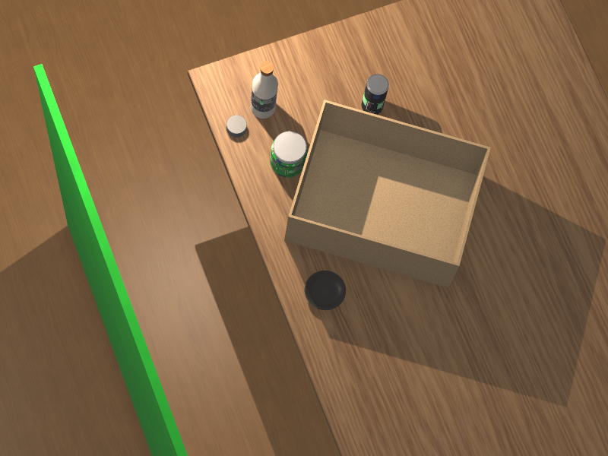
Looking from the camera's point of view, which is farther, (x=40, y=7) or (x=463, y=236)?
(x=40, y=7)

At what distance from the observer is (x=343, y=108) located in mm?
3866

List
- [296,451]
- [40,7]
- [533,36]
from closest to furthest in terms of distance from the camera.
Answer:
[533,36]
[296,451]
[40,7]

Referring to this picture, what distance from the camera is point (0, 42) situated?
4936 mm

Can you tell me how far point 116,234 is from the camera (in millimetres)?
4765

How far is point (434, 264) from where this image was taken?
378.9 centimetres

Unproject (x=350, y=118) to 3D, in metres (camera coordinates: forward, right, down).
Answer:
(3.907, 0.109, -0.256)

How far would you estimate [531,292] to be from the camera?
154.49 inches

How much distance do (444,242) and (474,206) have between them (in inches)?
6.93

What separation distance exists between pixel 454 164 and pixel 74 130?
4.437ft

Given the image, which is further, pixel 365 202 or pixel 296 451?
pixel 296 451

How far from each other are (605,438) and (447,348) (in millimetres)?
413

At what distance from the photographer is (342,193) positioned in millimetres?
3972

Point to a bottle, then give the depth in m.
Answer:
(264,92), 3.886 m

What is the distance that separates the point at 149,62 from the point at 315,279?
51.50 inches

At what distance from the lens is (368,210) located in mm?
3962

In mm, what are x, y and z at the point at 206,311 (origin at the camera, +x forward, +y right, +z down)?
(4707, -275, 236)

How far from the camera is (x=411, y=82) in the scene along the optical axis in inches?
160.67

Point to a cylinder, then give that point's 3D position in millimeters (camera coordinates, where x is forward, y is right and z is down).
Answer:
[236,126], at (3987, -160, -242)
